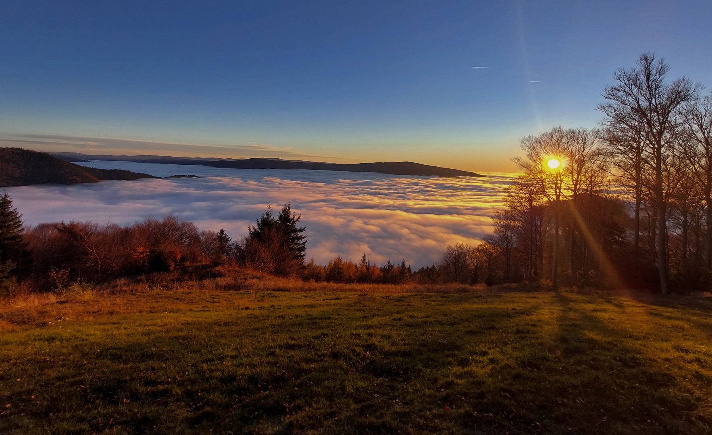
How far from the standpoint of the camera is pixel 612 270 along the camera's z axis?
2253 cm

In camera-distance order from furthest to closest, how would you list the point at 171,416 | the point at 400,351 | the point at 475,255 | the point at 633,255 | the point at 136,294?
the point at 475,255 > the point at 633,255 > the point at 136,294 > the point at 400,351 > the point at 171,416

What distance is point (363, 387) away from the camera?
20.7ft

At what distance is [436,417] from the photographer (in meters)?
5.27

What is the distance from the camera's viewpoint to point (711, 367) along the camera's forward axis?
670 cm

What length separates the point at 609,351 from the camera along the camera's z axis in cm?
778

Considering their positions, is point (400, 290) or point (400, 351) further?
point (400, 290)

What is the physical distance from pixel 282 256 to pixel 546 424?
36243 mm

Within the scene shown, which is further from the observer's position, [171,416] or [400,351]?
[400,351]

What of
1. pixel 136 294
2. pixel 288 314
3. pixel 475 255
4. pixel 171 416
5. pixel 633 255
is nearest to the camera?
pixel 171 416

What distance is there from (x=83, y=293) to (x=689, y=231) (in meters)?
50.2

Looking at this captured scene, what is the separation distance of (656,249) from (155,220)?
88.0 m

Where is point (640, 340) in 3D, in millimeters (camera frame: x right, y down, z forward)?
(7998, 3458, 8586)

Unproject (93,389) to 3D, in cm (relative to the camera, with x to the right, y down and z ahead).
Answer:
(-521, 342, 607)

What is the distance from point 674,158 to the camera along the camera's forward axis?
72.1 ft

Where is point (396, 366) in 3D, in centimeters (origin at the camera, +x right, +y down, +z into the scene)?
(98, 355, 730)

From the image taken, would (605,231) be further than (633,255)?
Yes

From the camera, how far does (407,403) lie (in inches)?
226

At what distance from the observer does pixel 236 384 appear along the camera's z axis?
6305 millimetres

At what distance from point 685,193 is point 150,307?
35170mm

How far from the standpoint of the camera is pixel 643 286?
20.8 meters

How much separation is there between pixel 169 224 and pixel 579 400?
77.6m

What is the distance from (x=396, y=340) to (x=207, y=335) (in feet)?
18.9
